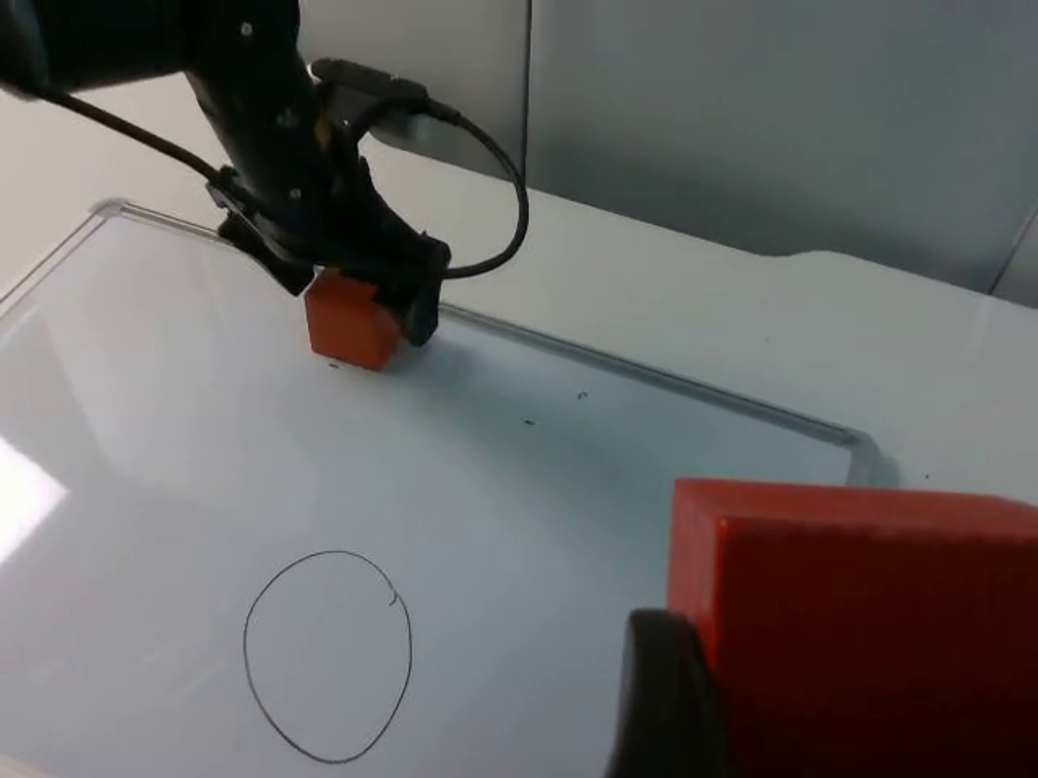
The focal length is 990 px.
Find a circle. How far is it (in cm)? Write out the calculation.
Pixel: (328, 654)
Edges: (266, 719), (394, 590)
Size in the image = sqrt((394 - 266)^2 + (719 - 590)^2) = 182 px
Real size ≈ 9.4 cm
Depth = focal length * real size / size in the image = 990 * 9.4 / 182 = 51.1 cm
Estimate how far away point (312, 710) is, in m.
0.511
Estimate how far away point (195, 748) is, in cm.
49.9
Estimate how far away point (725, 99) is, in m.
0.755
